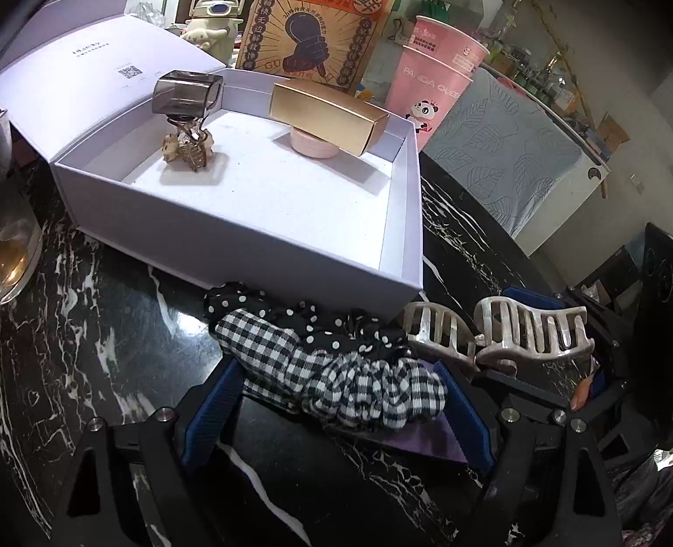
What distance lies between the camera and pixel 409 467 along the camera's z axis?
112 mm

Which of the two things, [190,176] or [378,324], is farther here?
[190,176]

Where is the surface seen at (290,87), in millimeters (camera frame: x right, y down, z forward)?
(-39, -163, 193)

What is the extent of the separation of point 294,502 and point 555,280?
270.6 cm

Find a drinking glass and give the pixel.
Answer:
[2,234]

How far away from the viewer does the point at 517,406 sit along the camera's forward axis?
0.288ft

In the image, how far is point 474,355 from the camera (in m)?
0.130

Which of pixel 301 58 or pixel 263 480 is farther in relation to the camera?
pixel 301 58

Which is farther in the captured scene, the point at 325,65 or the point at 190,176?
the point at 325,65

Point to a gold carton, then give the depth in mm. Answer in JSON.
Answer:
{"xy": [327, 113], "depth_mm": 198}

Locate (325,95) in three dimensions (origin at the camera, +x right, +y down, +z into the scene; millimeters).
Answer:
(-9, -154, 197)

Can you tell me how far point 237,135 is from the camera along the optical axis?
0.229 meters

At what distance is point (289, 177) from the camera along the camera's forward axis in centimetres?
21.0

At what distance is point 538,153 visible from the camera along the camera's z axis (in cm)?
58.7

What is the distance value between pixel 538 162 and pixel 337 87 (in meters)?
0.693

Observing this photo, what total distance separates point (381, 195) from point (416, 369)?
175 millimetres

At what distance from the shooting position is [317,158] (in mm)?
236

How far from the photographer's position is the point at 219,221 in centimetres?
9.7

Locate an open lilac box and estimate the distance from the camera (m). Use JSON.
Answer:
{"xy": [292, 247], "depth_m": 0.100}

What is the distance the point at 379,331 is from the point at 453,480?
107 mm
